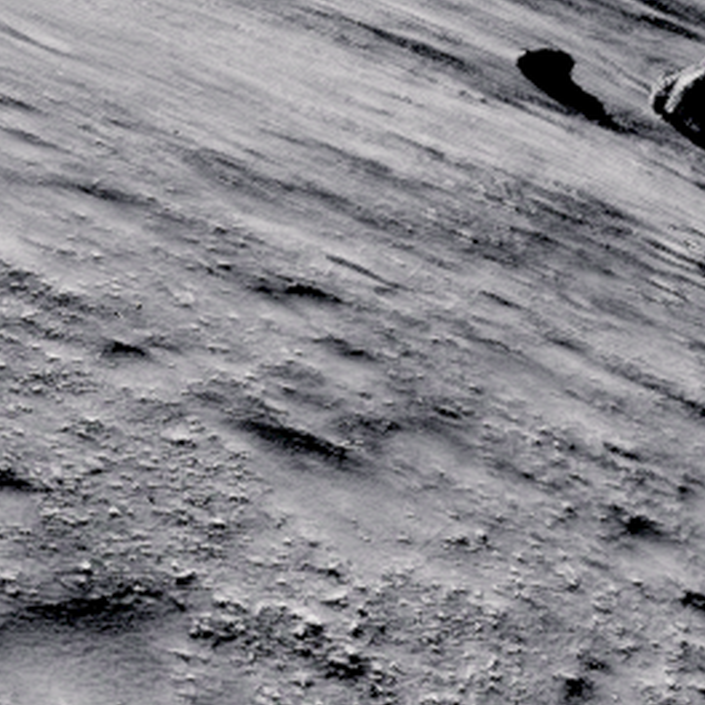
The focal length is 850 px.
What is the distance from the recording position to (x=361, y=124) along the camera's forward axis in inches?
741

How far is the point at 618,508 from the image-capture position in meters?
7.95

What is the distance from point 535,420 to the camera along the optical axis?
29.0ft

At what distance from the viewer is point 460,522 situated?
6.67m

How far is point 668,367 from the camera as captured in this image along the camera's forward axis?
1246 centimetres

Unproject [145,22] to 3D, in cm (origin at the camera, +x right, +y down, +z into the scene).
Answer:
(-417, -661, 1990)

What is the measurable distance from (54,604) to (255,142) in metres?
10.7

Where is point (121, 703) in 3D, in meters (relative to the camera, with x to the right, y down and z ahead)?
(-1.09, 1.67, 3.94)

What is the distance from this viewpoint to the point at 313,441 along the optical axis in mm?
6777

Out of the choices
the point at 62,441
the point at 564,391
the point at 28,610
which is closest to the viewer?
the point at 28,610

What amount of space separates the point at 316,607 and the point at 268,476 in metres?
1.25

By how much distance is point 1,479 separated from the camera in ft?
16.2

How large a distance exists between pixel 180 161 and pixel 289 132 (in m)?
4.58

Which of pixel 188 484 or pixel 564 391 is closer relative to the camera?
pixel 188 484

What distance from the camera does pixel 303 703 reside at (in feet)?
14.3

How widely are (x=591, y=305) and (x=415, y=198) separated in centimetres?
353

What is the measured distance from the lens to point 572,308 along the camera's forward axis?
1313 cm

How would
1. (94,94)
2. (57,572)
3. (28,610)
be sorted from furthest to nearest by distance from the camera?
(94,94), (57,572), (28,610)

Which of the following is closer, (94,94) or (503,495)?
(503,495)

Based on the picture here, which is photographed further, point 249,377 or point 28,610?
point 249,377

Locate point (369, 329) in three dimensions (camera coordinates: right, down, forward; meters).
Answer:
(0.21, -0.18, 9.05)

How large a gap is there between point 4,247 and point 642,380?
25.9 feet

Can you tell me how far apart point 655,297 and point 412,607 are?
11.8 m
